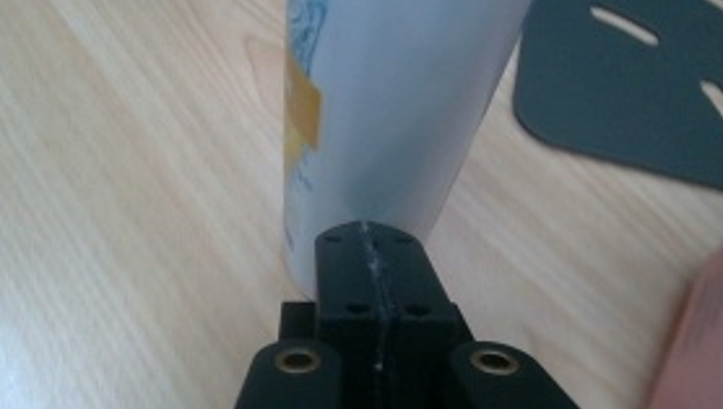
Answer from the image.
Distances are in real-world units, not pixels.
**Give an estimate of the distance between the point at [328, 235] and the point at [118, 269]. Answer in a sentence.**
distance from the point at [328, 235] to the point at [118, 269] is roughly 68 millimeters

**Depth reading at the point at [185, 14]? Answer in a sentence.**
The point at [185, 14] has a depth from the camera of 192 millimeters.

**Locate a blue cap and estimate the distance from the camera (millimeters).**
No blue cap in view, so I can't say.

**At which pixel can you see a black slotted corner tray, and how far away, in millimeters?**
[695, 69], 204 millimeters

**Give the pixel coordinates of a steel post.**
I can't answer that: there isn't a steel post in the photo.

